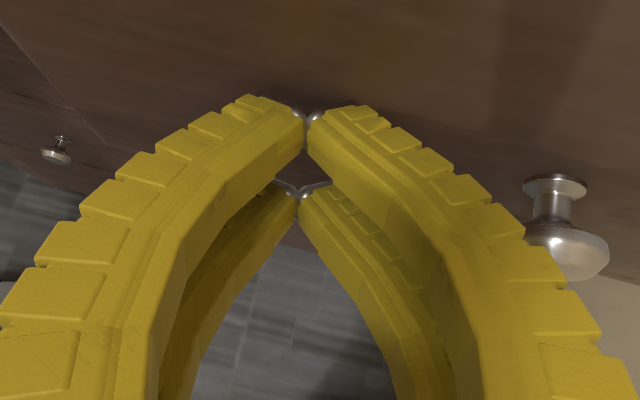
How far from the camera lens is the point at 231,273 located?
0.118m

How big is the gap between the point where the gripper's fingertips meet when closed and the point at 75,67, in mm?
88

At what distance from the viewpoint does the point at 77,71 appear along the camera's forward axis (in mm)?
160

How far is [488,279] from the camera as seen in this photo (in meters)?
0.083

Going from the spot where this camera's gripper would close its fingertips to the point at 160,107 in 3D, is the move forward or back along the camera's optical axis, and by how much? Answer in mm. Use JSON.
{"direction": "forward", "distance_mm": 26}

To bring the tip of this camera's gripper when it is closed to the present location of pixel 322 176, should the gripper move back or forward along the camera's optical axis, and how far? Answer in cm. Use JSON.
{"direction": "forward", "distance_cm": 5.7}

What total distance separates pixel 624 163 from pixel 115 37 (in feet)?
0.510

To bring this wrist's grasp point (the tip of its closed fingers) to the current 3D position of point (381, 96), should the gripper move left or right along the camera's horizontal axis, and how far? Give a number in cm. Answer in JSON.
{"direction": "right", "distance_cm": 2.4}

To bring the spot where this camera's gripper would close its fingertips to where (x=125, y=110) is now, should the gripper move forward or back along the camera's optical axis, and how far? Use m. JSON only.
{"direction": "forward", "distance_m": 0.038}

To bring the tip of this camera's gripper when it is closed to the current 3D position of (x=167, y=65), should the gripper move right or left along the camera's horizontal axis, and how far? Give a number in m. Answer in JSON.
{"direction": "left", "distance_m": 0.042}

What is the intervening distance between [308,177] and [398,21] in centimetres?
11.7

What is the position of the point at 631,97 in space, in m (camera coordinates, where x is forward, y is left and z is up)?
(0.104, -0.073, 0.024)

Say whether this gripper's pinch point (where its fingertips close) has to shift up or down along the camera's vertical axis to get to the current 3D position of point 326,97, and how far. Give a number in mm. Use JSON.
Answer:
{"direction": "up", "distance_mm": 19}

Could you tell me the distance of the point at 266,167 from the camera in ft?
0.378

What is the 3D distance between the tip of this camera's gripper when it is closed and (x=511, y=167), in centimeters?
7.2

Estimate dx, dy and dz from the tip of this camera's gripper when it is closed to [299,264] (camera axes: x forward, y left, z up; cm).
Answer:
(82.2, 3.8, -15.3)

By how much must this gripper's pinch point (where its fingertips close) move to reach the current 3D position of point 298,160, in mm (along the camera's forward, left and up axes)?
(45, 3, 4)

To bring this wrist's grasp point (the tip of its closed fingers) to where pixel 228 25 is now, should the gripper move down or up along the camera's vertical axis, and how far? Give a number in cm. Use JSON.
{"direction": "up", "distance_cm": 3.2}

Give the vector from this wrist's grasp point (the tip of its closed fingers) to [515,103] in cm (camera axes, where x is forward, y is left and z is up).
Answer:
(-3.0, -5.8, 1.3)
